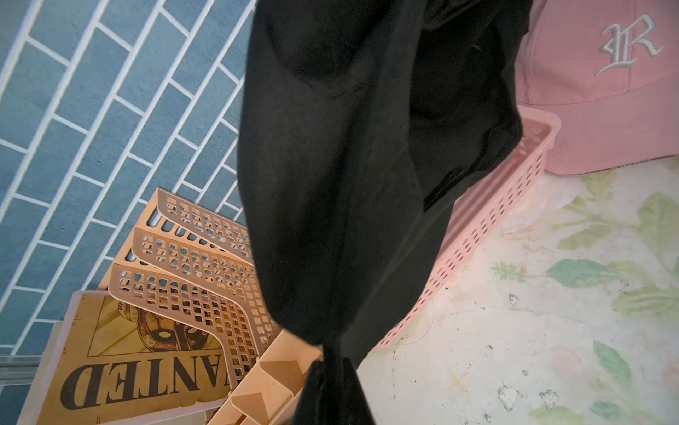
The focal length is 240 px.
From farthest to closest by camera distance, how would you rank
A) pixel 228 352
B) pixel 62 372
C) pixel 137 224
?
pixel 228 352
pixel 137 224
pixel 62 372

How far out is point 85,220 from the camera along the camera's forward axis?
1.187 ft

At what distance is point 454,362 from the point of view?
0.30 m

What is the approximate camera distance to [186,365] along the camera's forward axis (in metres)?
0.41

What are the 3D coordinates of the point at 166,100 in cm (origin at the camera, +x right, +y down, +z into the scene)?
(-24.3, -17.5, 34.9)

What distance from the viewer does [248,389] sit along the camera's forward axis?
40.4 centimetres

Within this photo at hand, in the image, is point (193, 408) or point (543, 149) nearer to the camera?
point (543, 149)

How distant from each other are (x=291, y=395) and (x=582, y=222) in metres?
0.45

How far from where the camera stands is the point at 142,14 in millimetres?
298

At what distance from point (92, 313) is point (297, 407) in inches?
20.77

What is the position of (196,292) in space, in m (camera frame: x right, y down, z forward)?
(-0.294, 0.129, 0.515)

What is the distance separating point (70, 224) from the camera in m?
0.35

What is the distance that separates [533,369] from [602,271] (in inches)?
4.72

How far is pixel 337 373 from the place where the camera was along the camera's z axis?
7.8 cm

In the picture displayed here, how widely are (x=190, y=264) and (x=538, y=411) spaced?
0.53 m

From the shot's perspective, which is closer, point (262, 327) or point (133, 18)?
point (133, 18)

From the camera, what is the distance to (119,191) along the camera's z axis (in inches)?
14.57

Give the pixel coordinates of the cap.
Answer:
(330, 165)
